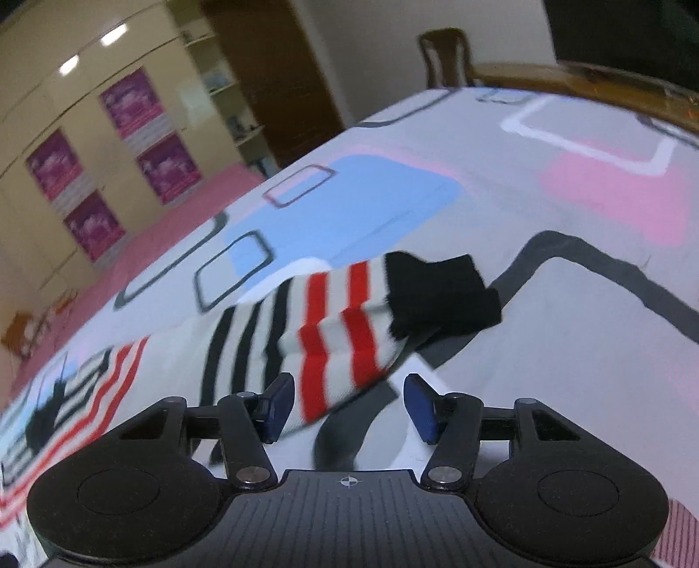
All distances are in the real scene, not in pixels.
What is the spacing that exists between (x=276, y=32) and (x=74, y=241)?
7.906 feet

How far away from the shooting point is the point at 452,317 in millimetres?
184

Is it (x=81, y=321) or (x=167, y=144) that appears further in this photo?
(x=167, y=144)

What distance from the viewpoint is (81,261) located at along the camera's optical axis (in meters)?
1.839

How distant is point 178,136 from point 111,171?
1.839 feet

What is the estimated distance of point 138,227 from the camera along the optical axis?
6.614 ft

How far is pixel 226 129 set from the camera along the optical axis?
81.80 inches

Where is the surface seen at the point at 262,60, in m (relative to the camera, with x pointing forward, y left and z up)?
(2.189, 0.777, 2.108)

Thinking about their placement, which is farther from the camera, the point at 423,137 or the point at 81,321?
the point at 81,321

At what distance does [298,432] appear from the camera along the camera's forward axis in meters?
0.175

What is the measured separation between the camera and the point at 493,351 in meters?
0.167

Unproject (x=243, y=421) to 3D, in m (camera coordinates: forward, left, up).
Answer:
(0.078, 0.028, -0.030)

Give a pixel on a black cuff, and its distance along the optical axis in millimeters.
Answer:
(441, 293), 196 millimeters

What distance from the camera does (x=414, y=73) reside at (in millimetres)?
1863

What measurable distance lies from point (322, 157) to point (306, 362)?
0.412 metres

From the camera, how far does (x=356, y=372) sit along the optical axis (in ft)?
0.603

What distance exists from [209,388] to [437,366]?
163 millimetres

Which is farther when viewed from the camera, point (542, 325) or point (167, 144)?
point (167, 144)
